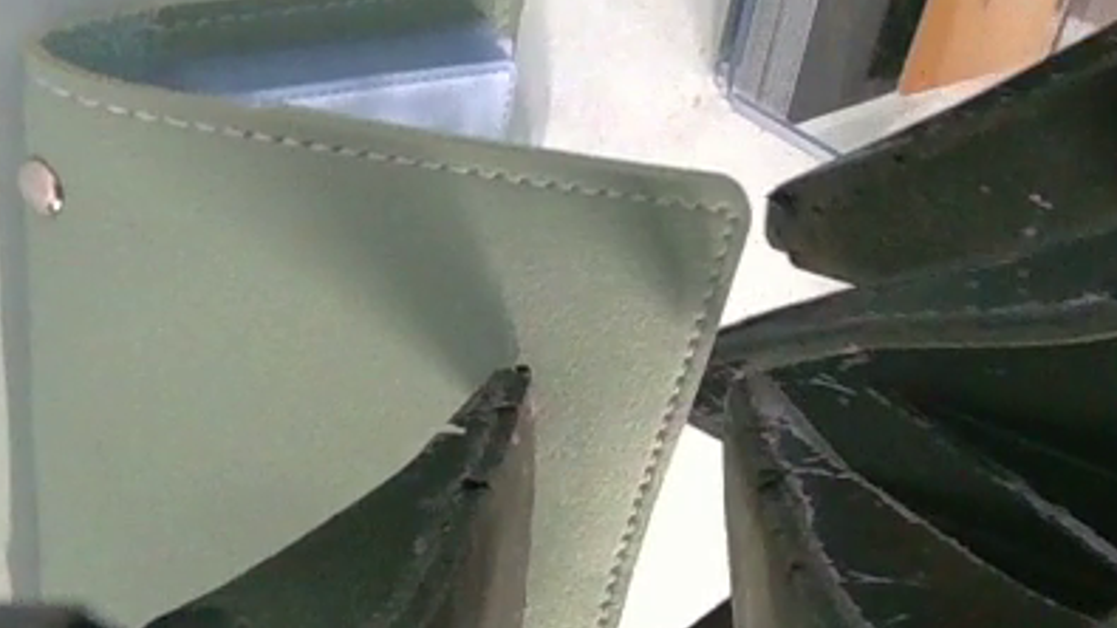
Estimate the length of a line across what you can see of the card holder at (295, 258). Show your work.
Physical size ≈ 8.1 cm
Edges: (29, 223), (675, 432)
Size in the image = √((675 - 29)² + (432 - 223)²) = 679 px
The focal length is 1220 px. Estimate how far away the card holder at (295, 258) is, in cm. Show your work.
Depth = focal length × physical size / size in the image = 1220 × 8.1 / 679 = 14.6 cm
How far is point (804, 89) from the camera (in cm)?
23.2
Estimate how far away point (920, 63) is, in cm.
25.5
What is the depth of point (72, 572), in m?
0.163
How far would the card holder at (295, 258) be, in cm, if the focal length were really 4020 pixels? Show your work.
Depth = focal length × physical size / size in the image = 4020 × 8.1 / 679 = 48.0 cm
